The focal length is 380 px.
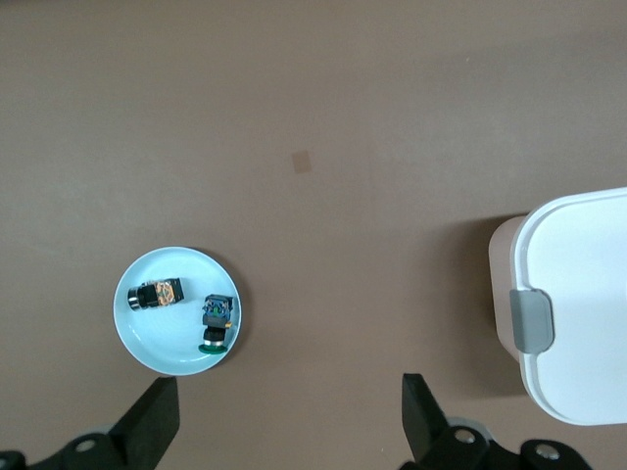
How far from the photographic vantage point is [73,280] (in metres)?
0.56

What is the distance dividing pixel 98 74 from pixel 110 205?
0.612 ft

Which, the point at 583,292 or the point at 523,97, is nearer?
the point at 583,292

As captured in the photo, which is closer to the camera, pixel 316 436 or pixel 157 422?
pixel 157 422

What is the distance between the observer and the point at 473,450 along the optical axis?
0.10 metres

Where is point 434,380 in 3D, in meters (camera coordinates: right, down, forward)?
(0.169, 0.202, 0.542)

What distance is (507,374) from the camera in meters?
0.54

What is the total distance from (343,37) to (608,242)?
405 millimetres

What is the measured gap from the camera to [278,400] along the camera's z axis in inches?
21.85

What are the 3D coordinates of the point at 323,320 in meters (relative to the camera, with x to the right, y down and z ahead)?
(0.010, 0.117, 0.545)

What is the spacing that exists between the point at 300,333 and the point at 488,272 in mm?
279

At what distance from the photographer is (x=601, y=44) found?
504 mm

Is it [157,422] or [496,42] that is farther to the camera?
[496,42]

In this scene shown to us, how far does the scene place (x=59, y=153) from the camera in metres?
0.55

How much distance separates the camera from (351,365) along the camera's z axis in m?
0.55

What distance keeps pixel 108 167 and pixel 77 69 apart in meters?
0.15

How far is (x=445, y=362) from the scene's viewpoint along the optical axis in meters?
0.54
